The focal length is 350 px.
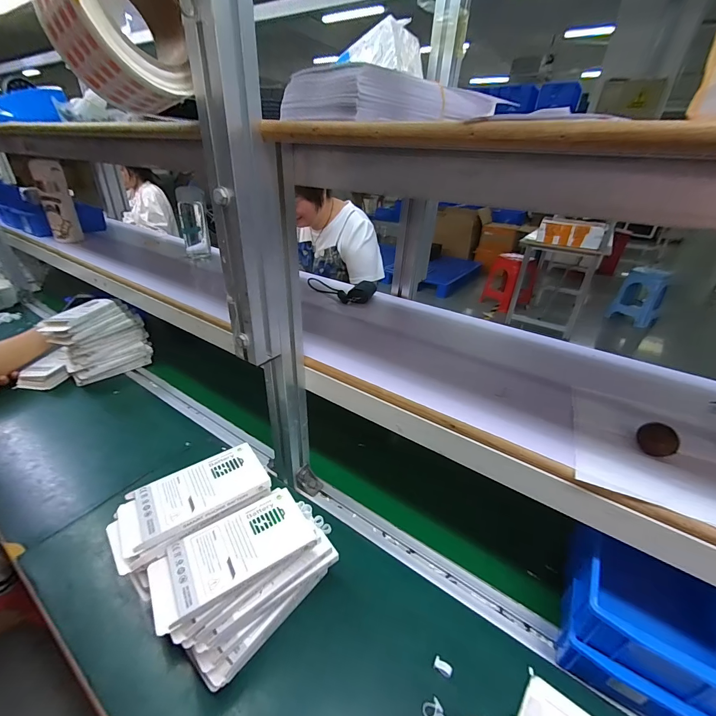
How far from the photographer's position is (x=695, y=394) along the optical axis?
44.5 centimetres

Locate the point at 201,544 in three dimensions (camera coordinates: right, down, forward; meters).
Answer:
(-0.160, 0.191, 0.352)

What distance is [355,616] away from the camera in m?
0.409

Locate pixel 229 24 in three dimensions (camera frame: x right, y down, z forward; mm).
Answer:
(-98, -256, 265)

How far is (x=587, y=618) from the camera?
1.126 ft

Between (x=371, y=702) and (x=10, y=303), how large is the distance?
1.374 meters

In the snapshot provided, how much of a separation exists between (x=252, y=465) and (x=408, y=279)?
452mm

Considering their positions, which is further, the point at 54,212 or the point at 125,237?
the point at 125,237

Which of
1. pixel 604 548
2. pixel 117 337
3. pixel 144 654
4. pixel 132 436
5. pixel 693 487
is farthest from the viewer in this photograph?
pixel 117 337

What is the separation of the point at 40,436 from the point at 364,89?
0.765 m

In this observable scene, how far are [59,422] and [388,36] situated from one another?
852 millimetres

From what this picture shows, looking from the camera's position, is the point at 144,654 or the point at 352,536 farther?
the point at 352,536

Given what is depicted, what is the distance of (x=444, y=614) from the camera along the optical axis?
1.335 ft

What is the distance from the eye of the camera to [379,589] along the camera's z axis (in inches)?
17.08

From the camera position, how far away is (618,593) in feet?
1.415

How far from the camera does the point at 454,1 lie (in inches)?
19.72

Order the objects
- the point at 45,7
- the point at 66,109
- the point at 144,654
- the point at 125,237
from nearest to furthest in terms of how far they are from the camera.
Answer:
the point at 45,7
the point at 144,654
the point at 66,109
the point at 125,237

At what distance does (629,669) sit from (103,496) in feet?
2.236

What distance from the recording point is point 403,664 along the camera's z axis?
1.211 ft

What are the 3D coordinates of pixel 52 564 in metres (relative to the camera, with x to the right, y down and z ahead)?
(-0.388, 0.262, 0.437)

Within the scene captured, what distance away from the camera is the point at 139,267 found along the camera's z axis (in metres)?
1.226

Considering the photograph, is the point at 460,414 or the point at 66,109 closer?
the point at 460,414

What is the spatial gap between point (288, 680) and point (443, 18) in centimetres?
87.4
